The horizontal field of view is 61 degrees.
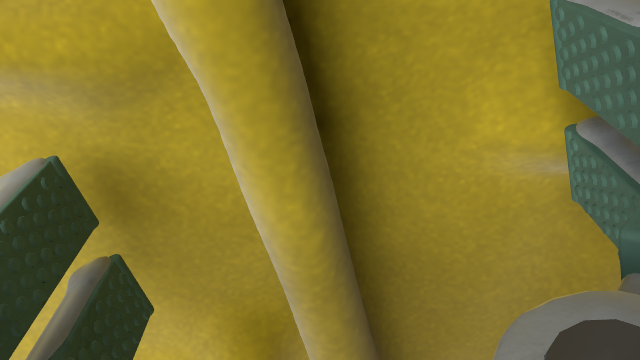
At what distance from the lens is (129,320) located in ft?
0.442

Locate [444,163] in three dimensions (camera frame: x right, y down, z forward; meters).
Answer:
(0.033, -0.004, 0.144)

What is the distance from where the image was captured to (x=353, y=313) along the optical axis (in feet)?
0.419

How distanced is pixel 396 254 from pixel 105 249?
85 millimetres

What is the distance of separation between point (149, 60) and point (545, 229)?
0.380ft

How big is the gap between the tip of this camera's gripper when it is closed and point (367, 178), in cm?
2.1

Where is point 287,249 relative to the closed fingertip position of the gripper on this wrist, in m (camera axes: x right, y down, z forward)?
(-0.007, 0.016, -0.015)

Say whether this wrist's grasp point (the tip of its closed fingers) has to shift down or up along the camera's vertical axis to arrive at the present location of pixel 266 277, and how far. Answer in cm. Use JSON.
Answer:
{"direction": "down", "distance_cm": 3.0}

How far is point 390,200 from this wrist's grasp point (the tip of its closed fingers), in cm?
2.9

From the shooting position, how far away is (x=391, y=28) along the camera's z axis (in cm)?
12.6

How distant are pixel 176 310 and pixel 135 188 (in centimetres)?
4.4

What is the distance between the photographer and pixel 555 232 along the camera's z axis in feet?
0.508

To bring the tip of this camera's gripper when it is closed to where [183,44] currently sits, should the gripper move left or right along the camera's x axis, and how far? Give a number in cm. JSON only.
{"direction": "left", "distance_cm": 2.4}

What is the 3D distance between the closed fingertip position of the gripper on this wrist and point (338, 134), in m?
0.016

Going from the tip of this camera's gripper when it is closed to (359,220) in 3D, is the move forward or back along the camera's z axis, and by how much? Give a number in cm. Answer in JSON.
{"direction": "forward", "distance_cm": 2.3}

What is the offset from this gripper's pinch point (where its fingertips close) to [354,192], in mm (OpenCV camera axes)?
(9, 4, 19)

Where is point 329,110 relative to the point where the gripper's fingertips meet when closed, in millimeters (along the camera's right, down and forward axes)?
(2, -17, 7)

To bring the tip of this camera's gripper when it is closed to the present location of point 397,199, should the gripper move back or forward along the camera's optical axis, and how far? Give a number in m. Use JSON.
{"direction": "forward", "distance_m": 0.020}

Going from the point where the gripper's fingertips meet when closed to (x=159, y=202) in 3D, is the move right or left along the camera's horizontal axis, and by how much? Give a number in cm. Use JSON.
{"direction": "left", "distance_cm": 4.5}

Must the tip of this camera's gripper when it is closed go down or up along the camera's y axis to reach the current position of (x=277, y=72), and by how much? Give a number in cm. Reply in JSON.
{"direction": "up", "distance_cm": 1.8}
